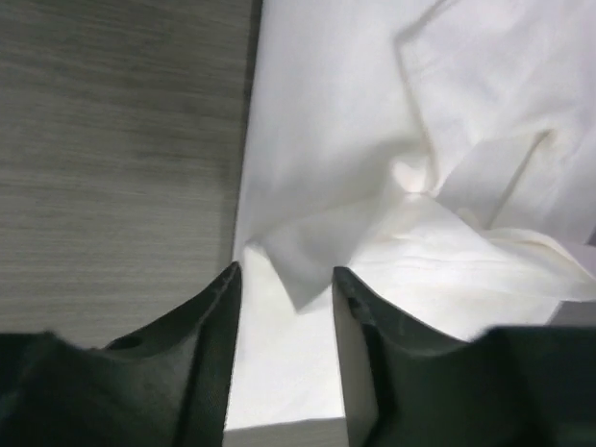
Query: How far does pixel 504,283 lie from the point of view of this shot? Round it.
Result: 25 cm
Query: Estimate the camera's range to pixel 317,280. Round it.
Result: 20 cm
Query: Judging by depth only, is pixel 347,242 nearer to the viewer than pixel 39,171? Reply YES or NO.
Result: NO
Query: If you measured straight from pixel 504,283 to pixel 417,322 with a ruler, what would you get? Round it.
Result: 20 cm
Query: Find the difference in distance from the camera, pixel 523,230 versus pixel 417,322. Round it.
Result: 15 cm
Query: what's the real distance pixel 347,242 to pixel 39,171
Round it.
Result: 14 cm
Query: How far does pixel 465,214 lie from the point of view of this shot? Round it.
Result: 23 cm
